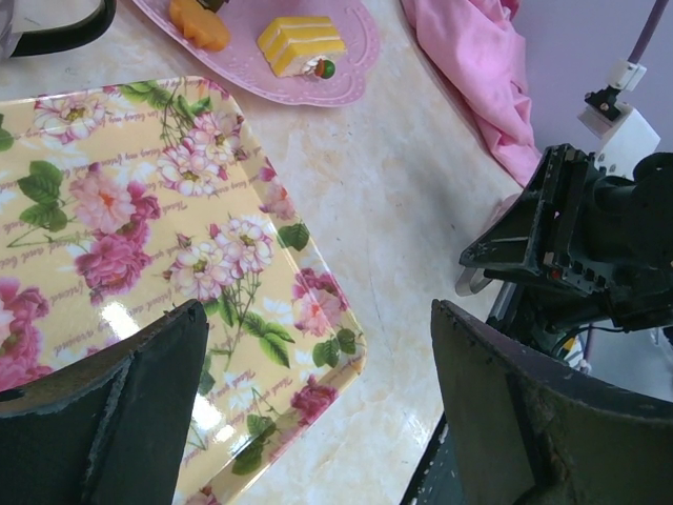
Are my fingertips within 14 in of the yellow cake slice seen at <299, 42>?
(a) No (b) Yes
b
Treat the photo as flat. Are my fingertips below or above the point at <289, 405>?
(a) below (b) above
b
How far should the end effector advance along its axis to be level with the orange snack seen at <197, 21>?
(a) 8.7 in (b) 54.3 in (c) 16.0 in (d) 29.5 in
a
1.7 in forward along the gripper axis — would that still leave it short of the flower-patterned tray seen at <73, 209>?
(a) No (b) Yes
b
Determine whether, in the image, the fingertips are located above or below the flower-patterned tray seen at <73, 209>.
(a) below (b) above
a
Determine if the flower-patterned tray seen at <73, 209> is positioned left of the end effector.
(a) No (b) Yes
b
